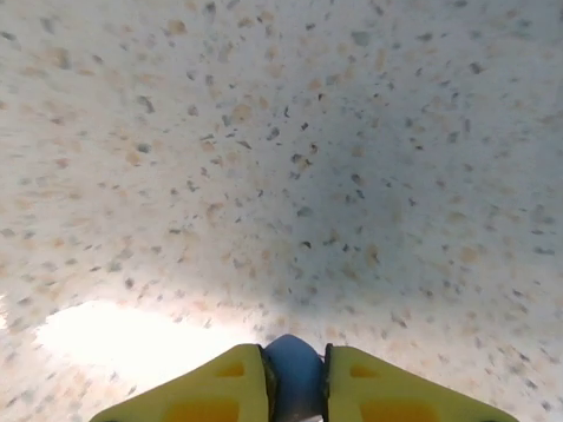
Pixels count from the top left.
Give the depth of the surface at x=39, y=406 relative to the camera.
0.129 metres
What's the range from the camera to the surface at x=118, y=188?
0.116 metres
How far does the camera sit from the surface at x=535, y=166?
0.109 metres
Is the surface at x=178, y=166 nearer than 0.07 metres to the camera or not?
Nope
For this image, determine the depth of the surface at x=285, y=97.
0.109 metres
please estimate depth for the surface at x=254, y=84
0.109 metres
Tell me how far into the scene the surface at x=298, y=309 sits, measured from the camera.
0.120 metres
